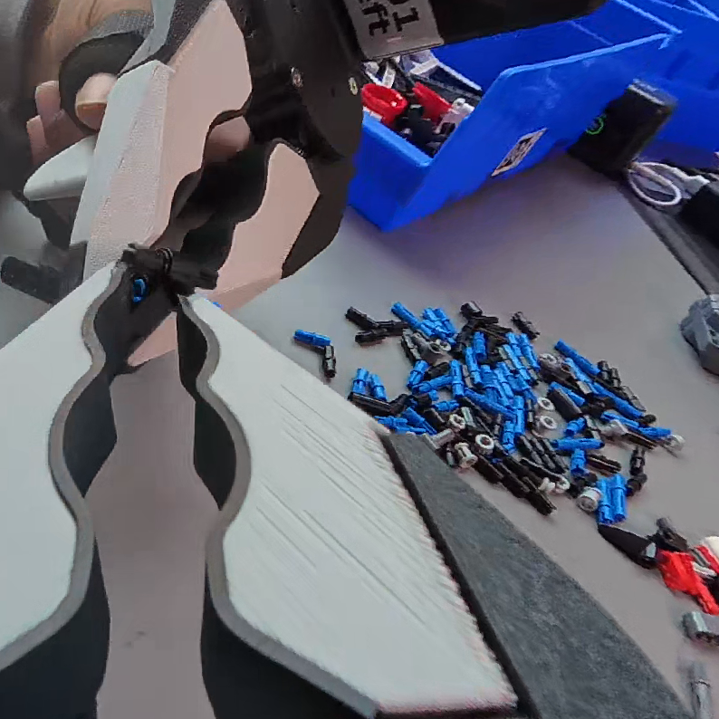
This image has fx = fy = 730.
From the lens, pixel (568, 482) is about 334 millimetres away.
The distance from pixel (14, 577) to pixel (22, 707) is 12 millimetres.
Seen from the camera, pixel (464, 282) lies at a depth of 425 millimetres.
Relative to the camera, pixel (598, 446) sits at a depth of 364 millimetres.
